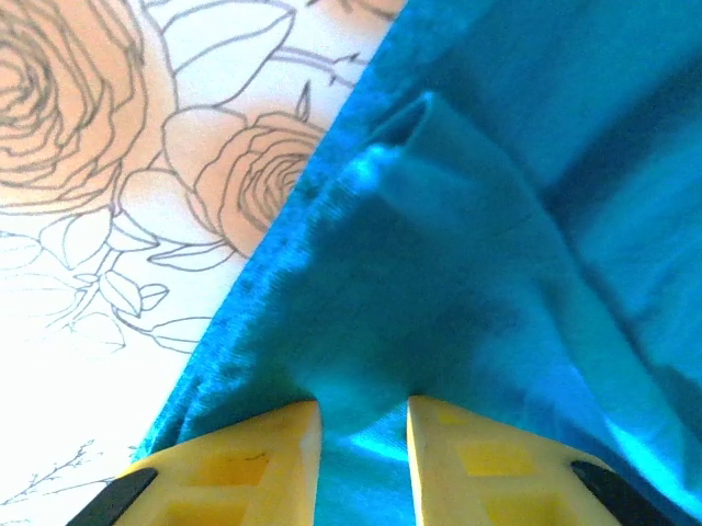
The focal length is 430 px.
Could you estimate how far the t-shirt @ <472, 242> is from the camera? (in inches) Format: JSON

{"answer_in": 3}

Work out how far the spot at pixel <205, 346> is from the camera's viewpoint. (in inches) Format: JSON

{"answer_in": 3}

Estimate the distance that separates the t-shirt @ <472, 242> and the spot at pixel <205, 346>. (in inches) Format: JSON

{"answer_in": 2}

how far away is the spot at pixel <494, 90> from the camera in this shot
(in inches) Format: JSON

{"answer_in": 3}

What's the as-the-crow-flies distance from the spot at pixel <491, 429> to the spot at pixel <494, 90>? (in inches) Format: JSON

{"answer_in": 2}

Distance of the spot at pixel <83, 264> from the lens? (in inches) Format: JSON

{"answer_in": 3}

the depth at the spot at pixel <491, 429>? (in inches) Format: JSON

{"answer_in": 3}

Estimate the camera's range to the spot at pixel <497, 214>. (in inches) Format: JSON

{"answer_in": 3}

